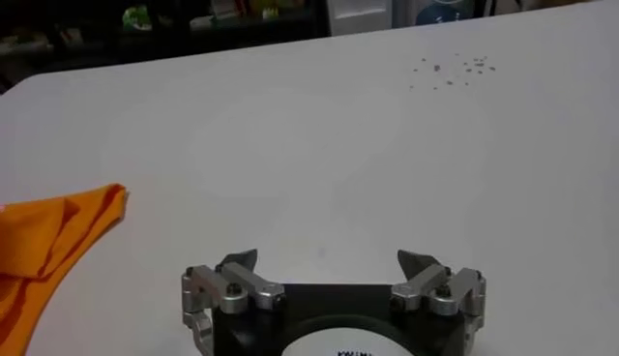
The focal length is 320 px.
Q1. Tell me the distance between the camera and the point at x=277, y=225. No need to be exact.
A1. Roughly 30 cm.

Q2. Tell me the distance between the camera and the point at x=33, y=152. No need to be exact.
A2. Roughly 48 cm.

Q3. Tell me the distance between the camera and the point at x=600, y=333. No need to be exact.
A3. Roughly 20 cm.

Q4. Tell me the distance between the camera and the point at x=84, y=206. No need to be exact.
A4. Roughly 36 cm.

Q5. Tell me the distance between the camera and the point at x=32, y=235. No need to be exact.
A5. Roughly 34 cm.

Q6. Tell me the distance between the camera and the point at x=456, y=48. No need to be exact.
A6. Roughly 47 cm.

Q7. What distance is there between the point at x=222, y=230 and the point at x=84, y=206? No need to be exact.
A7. I'd say 18 cm.

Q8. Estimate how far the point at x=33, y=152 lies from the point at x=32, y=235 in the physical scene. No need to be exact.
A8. Best guess: 22 cm.

